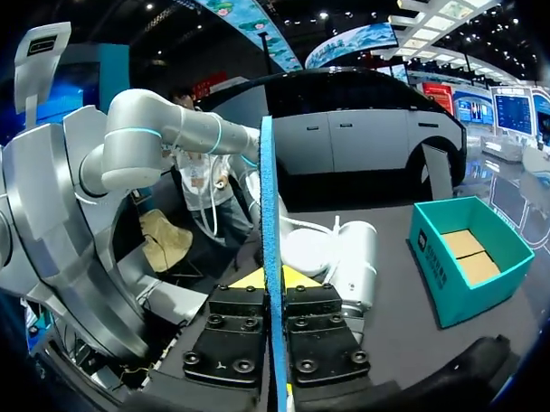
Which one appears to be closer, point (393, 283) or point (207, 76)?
point (393, 283)

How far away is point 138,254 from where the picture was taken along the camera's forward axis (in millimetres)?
939

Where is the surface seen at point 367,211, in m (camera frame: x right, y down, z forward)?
(0.418, 0.029, 0.796)

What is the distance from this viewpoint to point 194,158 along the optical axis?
4.059 ft

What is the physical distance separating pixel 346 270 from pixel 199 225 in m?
1.304

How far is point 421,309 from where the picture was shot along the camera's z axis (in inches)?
11.92

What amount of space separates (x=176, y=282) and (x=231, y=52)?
519.4 cm

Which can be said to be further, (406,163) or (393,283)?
(406,163)

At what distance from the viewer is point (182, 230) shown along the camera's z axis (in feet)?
5.553

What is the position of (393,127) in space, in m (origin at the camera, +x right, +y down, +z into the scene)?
(1.501, -0.977, 1.952)

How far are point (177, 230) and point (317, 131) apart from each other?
202.3cm

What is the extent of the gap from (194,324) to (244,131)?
1.826ft

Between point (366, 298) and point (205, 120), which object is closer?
point (366, 298)

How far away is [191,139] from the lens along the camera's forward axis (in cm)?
37.1

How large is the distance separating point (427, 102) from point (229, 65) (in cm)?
455.8

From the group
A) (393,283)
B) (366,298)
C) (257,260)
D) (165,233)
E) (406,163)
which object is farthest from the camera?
(406,163)

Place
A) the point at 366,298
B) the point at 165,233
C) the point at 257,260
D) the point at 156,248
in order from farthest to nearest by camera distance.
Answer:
the point at 165,233 > the point at 156,248 > the point at 257,260 > the point at 366,298

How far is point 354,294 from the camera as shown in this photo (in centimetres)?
28.2

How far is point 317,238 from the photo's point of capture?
37.1 centimetres

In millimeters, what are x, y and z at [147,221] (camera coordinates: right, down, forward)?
(-1301, 174, 1654)

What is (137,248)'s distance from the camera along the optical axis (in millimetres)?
924

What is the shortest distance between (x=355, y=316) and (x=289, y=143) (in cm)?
245.7

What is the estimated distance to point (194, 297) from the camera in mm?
774
